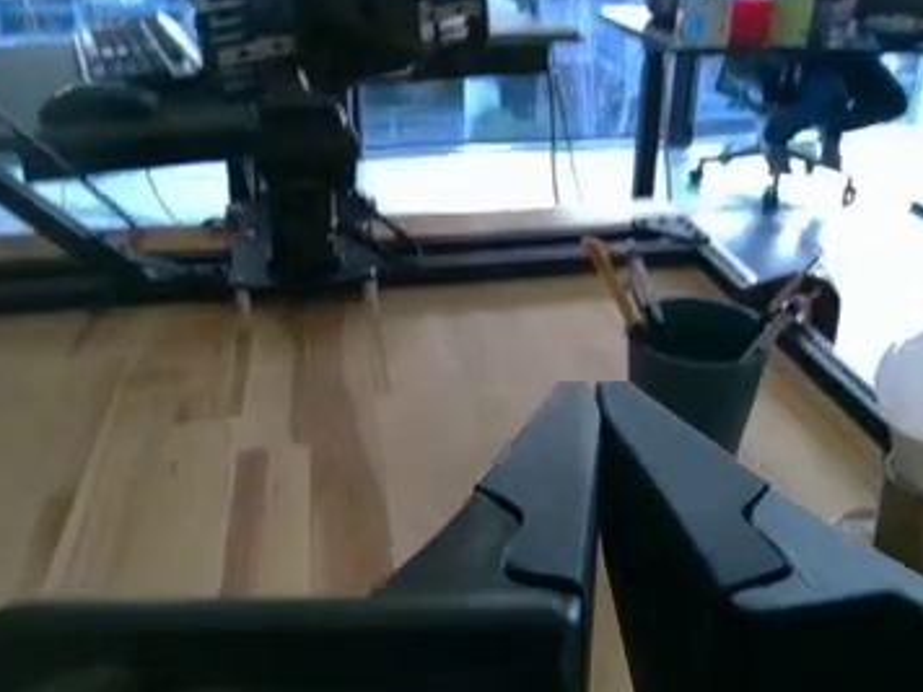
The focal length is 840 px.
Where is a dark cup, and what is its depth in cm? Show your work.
Location: (685, 369)
Edge pixels: (629, 344), (757, 387)
Span in pixels = √((757 - 629)² + (387 - 344)²) = 135 px
Real span ≈ 7.2 cm
Depth = focal length × real span / span in pixels = 840 × 7.2 / 135 = 44.8 cm
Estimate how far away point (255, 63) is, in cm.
49.4
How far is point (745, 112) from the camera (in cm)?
379.8
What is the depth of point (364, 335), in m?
0.667
